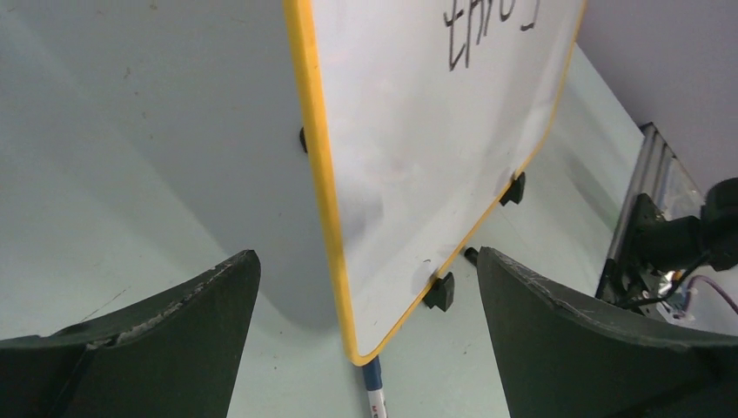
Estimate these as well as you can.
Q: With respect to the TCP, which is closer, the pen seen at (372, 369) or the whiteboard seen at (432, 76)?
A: whiteboard
